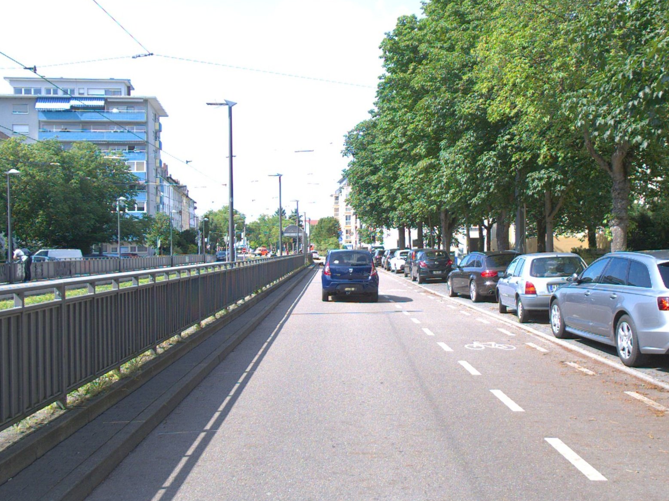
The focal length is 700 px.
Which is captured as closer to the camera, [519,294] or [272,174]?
[519,294]

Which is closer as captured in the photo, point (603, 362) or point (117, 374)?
point (117, 374)

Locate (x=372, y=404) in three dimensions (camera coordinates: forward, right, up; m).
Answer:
(6.91, 0.38, -1.46)

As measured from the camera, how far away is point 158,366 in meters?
7.76

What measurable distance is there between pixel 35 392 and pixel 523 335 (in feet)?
30.7

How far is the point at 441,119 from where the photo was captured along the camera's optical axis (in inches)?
1066

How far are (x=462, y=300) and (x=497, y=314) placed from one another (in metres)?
4.73

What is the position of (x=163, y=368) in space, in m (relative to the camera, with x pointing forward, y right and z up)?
(8.01, -1.95, -1.29)

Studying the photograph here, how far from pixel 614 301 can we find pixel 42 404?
299 inches

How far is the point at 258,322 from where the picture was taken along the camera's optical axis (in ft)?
46.6

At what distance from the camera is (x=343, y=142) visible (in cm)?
6254

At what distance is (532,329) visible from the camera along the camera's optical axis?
43.7ft

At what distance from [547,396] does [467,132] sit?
20.1 metres

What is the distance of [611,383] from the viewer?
320 inches

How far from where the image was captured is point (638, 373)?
341 inches

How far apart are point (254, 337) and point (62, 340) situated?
6754mm

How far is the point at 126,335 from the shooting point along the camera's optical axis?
7.15 meters

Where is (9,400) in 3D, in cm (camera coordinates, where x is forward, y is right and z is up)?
(462, -213, -94)

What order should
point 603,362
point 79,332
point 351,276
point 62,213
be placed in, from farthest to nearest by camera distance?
1. point 62,213
2. point 351,276
3. point 603,362
4. point 79,332

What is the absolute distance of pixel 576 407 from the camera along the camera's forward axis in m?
6.82

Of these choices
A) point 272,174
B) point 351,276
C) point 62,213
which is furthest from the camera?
point 62,213

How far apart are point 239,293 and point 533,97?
33.3 feet

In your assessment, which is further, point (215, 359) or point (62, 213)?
point (62, 213)
